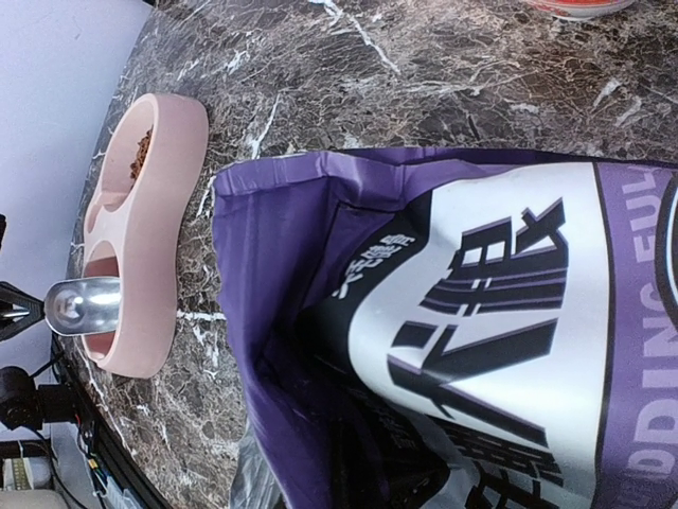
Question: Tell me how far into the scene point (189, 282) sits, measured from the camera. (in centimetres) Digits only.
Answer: 31

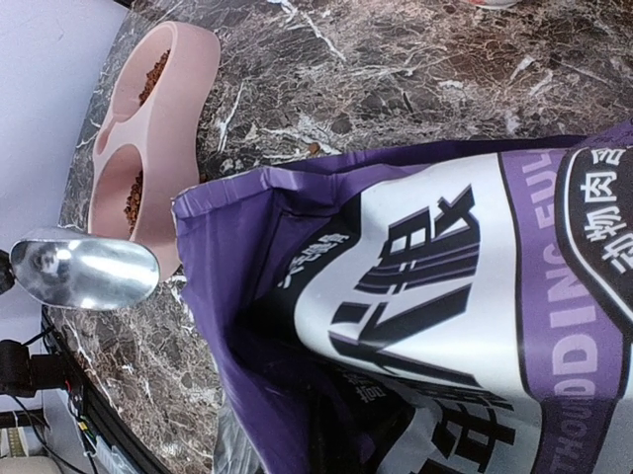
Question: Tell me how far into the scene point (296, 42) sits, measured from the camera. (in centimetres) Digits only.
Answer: 26

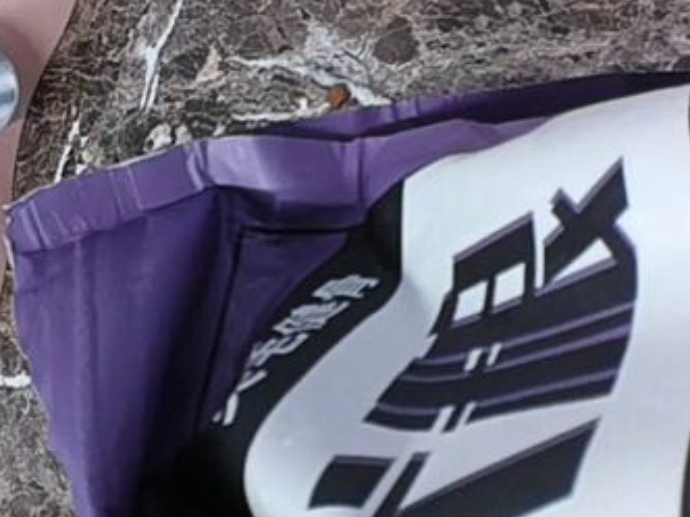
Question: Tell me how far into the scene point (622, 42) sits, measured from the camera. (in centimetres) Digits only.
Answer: 18

